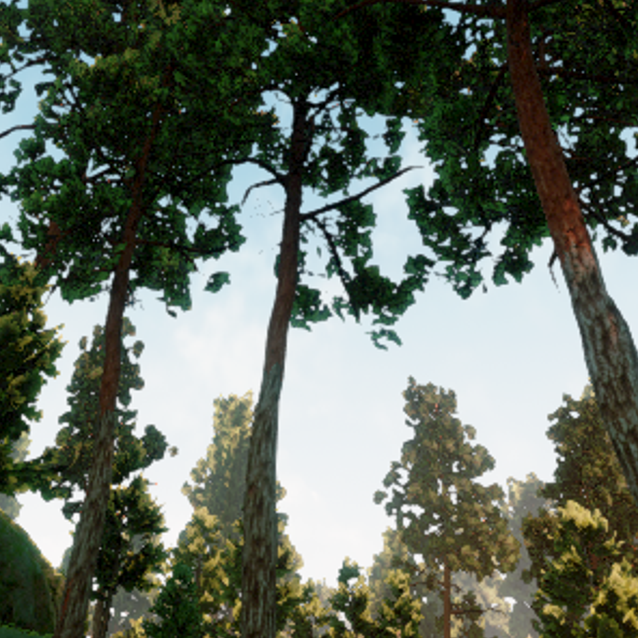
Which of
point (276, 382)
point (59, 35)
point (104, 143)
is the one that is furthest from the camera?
point (59, 35)

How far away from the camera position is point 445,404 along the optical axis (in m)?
77.5

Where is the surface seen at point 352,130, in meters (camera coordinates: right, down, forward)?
(1.15, -7.12, 25.12)

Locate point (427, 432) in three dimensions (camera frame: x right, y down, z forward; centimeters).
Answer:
(1026, 1043, 7526)

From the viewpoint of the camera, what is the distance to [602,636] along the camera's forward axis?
36.2 m

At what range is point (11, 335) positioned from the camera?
1092 inches

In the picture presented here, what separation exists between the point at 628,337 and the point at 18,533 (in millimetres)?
21008

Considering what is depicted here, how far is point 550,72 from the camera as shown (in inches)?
602

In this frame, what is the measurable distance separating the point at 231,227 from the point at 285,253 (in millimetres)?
2269

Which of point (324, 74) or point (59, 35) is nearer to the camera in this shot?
point (324, 74)

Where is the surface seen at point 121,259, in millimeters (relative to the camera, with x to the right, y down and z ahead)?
(-5837, -1815, 19613)

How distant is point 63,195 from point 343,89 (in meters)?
9.03

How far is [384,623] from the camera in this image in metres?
41.8

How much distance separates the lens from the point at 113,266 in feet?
60.0

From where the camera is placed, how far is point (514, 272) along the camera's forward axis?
77.9 feet

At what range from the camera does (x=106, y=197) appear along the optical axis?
61.3 ft

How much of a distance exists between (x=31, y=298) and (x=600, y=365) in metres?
24.6

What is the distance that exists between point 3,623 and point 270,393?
10862mm

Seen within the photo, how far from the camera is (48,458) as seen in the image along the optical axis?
29.0 meters

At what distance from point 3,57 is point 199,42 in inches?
923

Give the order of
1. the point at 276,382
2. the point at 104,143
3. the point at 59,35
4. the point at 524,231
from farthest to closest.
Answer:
the point at 59,35
the point at 104,143
the point at 276,382
the point at 524,231

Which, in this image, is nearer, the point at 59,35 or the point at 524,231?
the point at 524,231
